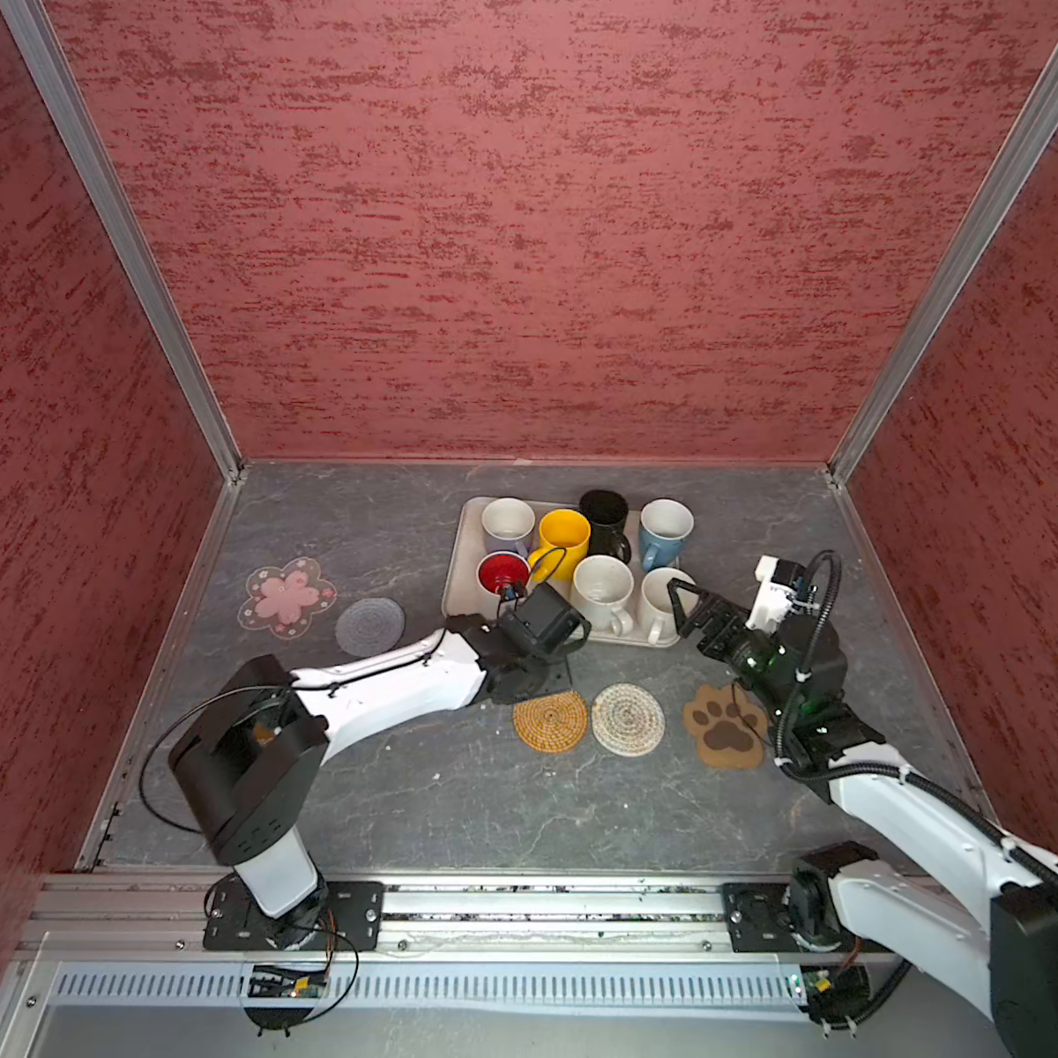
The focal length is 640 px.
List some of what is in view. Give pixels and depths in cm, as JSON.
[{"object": "brown paw coaster", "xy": [726, 727], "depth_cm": 90.5}, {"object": "aluminium mounting rail", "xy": [72, 918], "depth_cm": 77.8}, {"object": "pink flower coaster", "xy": [283, 601], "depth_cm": 104.9}, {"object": "black mug", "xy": [605, 510], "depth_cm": 103.8}, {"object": "white mug purple band", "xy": [507, 524], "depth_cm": 109.6}]
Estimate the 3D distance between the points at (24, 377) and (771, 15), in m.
0.950
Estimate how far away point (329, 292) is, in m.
0.988
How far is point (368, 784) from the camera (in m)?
0.862
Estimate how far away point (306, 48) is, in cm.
74.1
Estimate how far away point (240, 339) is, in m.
1.064
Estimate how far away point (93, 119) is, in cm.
80.9
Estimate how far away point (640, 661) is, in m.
0.980
